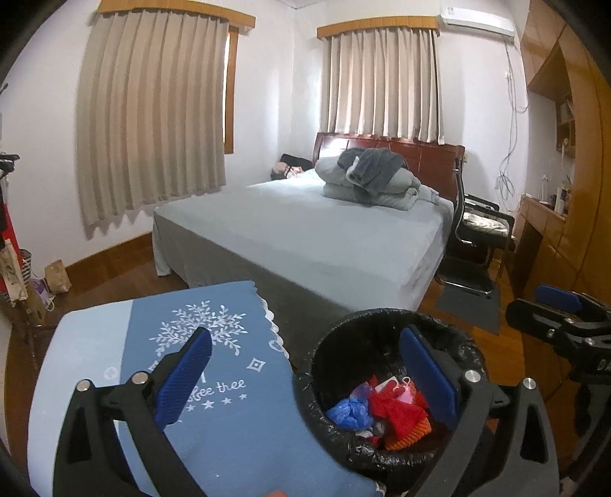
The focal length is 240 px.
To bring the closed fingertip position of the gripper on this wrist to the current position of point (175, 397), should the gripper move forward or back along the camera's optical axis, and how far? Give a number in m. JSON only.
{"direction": "back", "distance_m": 0.061}

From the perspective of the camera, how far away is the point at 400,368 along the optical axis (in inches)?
18.42

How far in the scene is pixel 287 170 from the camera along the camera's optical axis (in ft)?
9.179

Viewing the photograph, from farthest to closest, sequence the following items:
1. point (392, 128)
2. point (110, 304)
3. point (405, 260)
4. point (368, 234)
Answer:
point (392, 128) → point (368, 234) → point (405, 260) → point (110, 304)

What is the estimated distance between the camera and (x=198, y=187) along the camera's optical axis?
2.119 meters

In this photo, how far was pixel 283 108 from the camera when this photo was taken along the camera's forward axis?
273.1 cm

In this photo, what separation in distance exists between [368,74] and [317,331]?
270.4cm

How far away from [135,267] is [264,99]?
2.455 m

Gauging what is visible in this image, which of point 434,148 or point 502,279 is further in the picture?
point 434,148

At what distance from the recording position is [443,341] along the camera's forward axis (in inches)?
15.77

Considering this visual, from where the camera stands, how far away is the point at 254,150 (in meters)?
2.635

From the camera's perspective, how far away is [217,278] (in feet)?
3.536

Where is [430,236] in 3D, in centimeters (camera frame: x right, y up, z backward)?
(66.8, 12.9, -112.0)

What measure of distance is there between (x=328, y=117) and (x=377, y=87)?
73.4 centimetres

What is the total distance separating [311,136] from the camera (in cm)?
279.0

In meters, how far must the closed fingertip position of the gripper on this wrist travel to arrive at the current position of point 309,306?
0.601

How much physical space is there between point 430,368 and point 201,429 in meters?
0.325

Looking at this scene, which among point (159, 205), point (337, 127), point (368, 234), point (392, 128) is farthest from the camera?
point (337, 127)

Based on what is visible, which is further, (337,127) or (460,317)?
(337,127)

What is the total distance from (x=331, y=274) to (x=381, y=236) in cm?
42.5

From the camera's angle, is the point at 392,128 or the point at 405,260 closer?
the point at 405,260

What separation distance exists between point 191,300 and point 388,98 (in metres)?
2.590

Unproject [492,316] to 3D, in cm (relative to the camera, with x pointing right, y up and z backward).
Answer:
(123.9, -37.1, -115.1)

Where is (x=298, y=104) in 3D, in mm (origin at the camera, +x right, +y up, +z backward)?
(-99, 2149, -2718)

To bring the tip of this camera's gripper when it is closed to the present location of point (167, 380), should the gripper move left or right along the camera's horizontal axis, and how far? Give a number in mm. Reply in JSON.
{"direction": "left", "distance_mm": 52}

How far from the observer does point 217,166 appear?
2192 millimetres

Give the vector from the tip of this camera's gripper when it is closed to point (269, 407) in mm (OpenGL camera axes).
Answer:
(-52, -183, -164)
